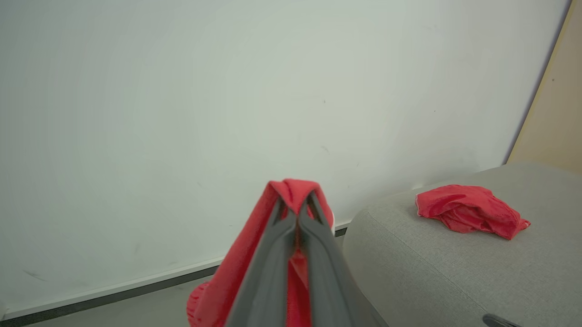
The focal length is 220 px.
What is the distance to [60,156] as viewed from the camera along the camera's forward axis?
1.629 feet

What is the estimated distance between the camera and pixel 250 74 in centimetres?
60.0

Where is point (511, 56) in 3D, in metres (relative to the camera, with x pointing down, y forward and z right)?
(-0.575, 1.025, 1.082)

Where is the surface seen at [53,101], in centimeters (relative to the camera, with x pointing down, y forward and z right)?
(-15.7, 45.3, -51.8)

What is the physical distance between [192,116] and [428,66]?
2.868 feet

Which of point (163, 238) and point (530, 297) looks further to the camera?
point (163, 238)

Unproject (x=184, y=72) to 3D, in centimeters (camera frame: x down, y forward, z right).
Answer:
(-25.0, 53.6, -26.4)

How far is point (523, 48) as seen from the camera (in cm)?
104.1

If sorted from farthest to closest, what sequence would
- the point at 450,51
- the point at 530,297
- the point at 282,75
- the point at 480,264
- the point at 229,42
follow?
the point at 450,51 > the point at 282,75 > the point at 229,42 > the point at 480,264 > the point at 530,297

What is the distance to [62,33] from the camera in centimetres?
41.7

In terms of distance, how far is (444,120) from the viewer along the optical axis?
3.308 ft

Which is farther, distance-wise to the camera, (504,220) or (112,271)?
(112,271)

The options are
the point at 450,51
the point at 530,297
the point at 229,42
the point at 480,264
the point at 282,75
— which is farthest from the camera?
the point at 450,51

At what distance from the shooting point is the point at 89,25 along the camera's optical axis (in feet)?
1.41

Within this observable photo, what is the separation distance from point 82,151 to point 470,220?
36.69 inches

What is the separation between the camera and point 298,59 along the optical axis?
635mm

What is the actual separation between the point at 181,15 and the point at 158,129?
0.897ft

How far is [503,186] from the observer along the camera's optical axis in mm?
702

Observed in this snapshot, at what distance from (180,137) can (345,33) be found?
1.871 feet

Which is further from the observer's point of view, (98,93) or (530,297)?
(98,93)

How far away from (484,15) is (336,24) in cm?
71.3

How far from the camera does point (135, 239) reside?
0.65 m

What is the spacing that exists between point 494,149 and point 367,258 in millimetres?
1308
